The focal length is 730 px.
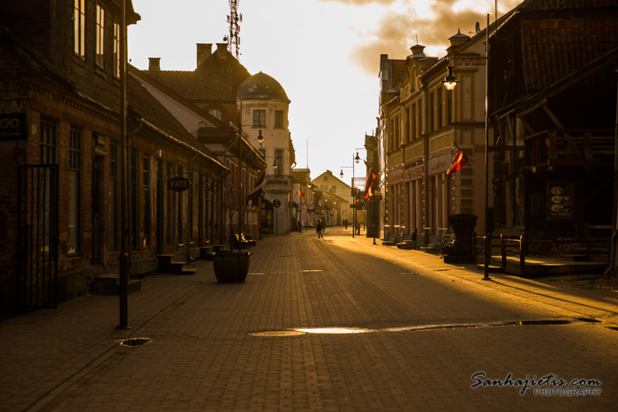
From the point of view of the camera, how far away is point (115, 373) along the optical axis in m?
7.84

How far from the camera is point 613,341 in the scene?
9.59 m

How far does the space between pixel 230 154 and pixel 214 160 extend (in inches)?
365

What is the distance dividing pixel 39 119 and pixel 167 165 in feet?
36.5

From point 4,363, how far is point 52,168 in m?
5.17

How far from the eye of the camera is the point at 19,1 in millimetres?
14234

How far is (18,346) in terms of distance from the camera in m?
9.31

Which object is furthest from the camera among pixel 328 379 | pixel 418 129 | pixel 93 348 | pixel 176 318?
pixel 418 129

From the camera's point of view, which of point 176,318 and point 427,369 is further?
point 176,318

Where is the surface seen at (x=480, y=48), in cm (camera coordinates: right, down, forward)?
(775, -709, 3316)

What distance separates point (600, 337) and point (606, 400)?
3.72 meters

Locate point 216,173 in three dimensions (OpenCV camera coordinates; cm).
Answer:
(-451, -160, 3591)

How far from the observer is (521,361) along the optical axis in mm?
8281

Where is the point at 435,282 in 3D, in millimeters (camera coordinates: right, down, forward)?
(3265, 1979, 18938)

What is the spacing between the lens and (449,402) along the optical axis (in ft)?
21.1

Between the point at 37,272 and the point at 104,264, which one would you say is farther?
the point at 104,264

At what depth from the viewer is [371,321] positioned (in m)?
11.8

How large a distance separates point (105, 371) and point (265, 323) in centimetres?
409

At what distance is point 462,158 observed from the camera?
91.9 feet

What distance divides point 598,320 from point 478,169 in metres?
21.9

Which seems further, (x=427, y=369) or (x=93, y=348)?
(x=93, y=348)

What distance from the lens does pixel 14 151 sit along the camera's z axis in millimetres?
12648

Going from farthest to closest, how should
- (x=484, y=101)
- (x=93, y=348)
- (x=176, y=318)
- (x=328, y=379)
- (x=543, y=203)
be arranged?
(x=484, y=101)
(x=543, y=203)
(x=176, y=318)
(x=93, y=348)
(x=328, y=379)
